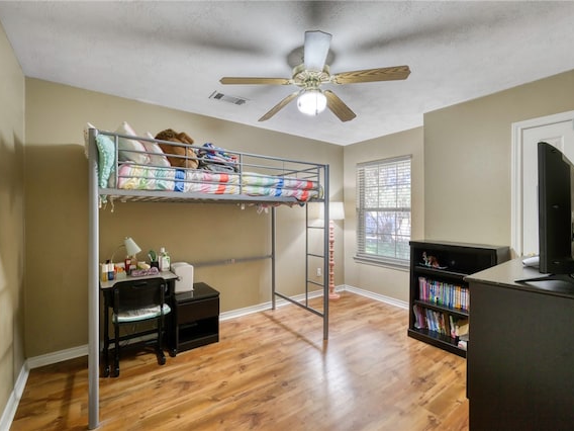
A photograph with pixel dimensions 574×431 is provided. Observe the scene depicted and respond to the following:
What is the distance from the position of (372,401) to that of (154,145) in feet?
8.08

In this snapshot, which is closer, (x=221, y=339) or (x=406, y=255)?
(x=221, y=339)

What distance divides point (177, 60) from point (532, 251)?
11.2 ft

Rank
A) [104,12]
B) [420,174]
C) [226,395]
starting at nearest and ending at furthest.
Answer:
[104,12]
[226,395]
[420,174]

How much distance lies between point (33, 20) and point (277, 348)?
3.06 meters

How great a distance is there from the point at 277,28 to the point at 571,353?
2065 mm

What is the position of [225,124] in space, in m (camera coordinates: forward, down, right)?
(3.42, -1.11, -0.75)

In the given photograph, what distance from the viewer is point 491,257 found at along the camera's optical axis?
257 cm

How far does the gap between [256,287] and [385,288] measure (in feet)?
6.24

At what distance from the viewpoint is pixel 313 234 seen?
426 centimetres

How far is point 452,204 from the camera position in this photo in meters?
3.10

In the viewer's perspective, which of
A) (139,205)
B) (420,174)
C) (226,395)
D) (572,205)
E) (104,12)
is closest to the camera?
(572,205)

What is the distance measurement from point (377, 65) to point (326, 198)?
128cm

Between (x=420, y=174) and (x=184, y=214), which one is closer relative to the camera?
(x=184, y=214)

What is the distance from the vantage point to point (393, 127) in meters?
3.77

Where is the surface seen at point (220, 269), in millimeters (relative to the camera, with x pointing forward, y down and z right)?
(3410, 661, -811)

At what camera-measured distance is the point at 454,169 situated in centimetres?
308

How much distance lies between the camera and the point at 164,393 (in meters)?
2.06

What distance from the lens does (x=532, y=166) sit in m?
2.59

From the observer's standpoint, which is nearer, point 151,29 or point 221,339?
point 151,29

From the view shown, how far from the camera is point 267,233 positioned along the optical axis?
150 inches

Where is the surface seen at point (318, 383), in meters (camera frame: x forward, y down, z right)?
(2.19, 1.31, 0.25)

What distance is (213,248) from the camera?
3346mm
